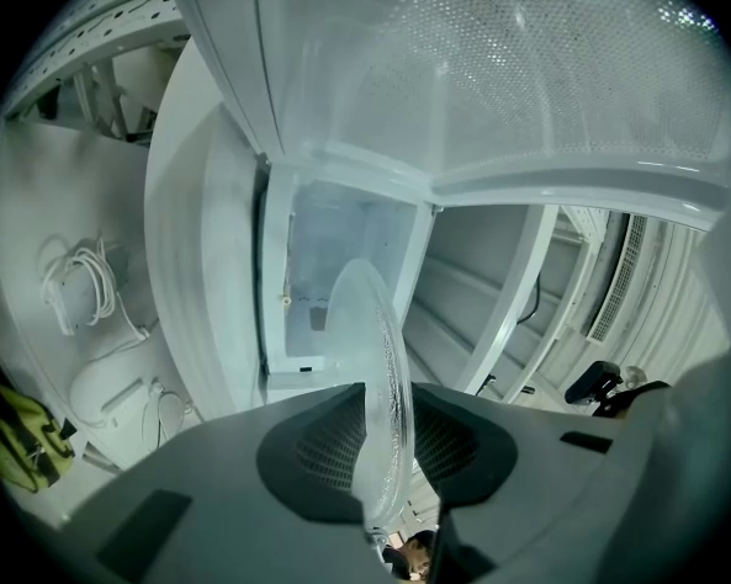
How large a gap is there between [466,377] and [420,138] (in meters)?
0.374

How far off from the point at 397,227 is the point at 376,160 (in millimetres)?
141

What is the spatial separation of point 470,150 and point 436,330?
1.335 ft

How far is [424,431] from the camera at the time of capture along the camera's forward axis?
0.079 m

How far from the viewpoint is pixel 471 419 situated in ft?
0.190

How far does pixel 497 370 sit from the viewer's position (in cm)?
61.8

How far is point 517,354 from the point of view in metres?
0.551

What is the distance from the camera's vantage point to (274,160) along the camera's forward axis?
0.185 meters

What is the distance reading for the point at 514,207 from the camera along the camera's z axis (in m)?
0.248

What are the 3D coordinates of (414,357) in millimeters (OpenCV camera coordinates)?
(143, 193, 514)

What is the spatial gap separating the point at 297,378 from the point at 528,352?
729 mm

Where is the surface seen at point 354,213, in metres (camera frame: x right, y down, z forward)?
(-0.030, -0.205, 0.466)

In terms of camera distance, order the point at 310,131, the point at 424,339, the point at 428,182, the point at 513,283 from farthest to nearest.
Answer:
the point at 424,339, the point at 513,283, the point at 428,182, the point at 310,131

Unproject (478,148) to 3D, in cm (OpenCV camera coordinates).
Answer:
(7.8, -10.1, 9.7)

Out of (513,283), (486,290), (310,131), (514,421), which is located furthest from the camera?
(486,290)

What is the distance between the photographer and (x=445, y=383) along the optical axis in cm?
38.7

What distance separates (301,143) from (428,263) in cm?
42.1

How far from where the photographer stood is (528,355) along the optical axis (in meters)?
0.508

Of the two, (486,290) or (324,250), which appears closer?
(486,290)

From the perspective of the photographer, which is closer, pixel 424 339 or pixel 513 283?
pixel 513 283

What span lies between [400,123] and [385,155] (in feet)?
0.179

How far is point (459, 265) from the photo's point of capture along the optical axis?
390mm

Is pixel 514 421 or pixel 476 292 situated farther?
pixel 476 292
